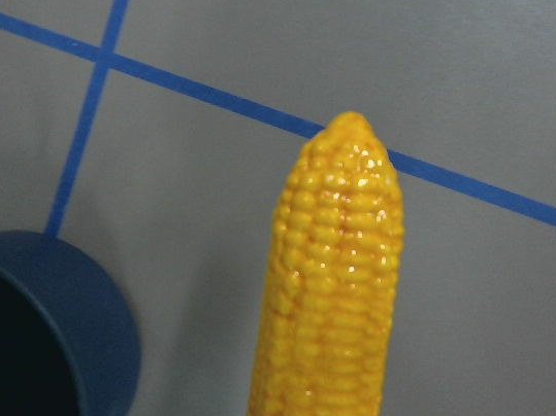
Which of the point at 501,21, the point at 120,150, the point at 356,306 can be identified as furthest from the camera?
the point at 120,150

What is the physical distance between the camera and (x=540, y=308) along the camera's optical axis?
282 millimetres

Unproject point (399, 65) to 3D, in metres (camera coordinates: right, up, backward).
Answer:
(0.071, 0.084, -0.279)

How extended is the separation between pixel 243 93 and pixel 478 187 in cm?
15.0

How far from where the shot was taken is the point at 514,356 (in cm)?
28.6

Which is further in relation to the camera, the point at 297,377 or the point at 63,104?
the point at 63,104

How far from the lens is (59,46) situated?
0.30 metres

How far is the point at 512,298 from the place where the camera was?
283 millimetres

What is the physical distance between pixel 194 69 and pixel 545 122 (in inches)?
8.21

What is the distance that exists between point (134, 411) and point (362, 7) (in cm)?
29.7

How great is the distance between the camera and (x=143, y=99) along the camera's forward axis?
0.987 feet

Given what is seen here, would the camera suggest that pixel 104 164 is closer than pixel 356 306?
No

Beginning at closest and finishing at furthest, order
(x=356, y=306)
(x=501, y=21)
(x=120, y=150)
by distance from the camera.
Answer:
1. (x=356, y=306)
2. (x=501, y=21)
3. (x=120, y=150)

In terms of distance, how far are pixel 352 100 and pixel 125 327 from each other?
195 millimetres

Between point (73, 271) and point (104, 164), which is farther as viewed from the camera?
point (104, 164)

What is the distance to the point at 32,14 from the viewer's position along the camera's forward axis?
305mm

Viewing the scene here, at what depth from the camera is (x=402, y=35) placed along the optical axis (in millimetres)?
278

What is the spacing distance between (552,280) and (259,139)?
0.622 ft

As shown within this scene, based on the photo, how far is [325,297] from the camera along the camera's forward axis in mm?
124

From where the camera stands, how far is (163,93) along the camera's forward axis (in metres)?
0.30

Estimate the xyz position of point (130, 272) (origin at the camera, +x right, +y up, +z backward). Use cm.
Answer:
(-9.7, -4.2, -31.2)

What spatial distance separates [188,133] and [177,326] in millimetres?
126

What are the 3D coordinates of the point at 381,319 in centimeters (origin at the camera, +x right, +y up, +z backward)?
(2.7, -2.9, -12.7)
